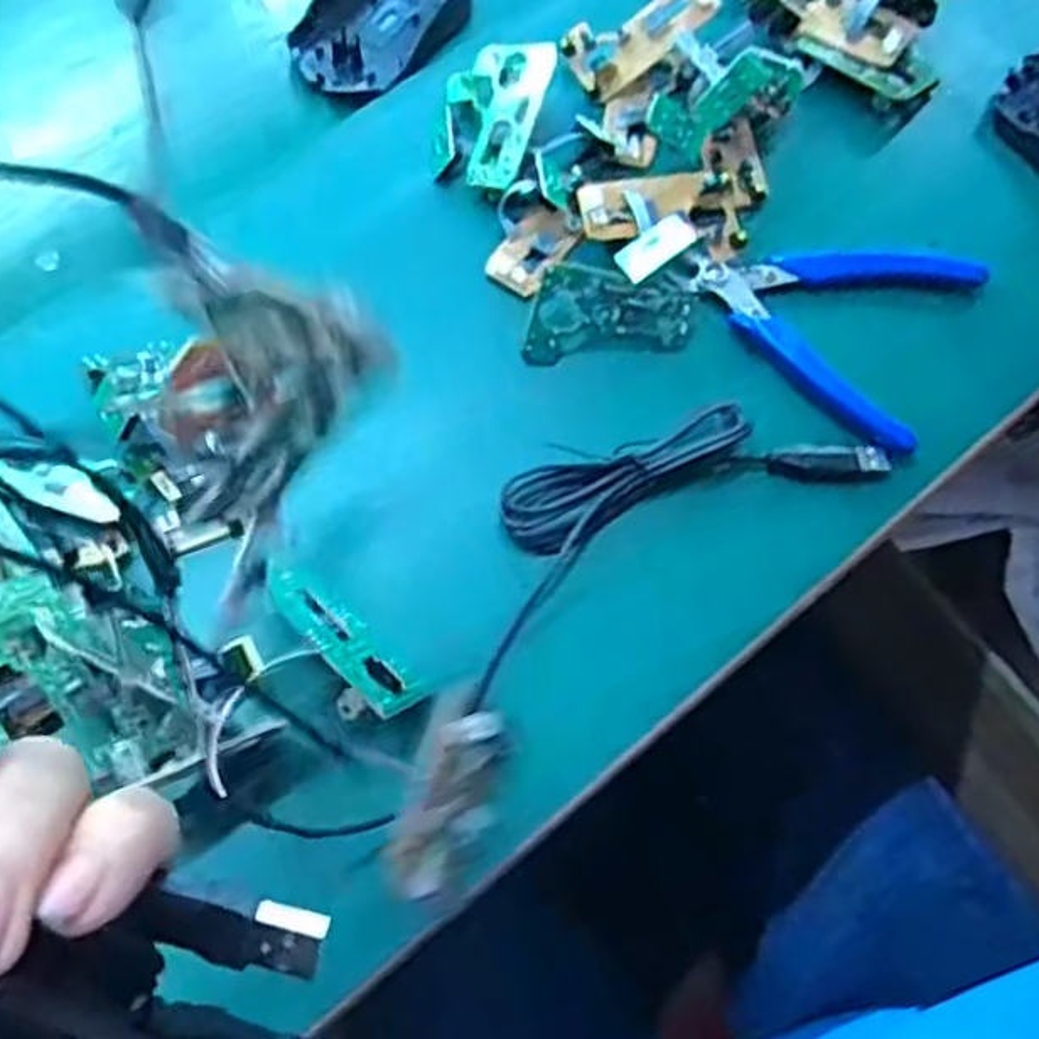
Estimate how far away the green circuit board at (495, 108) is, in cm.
47.9
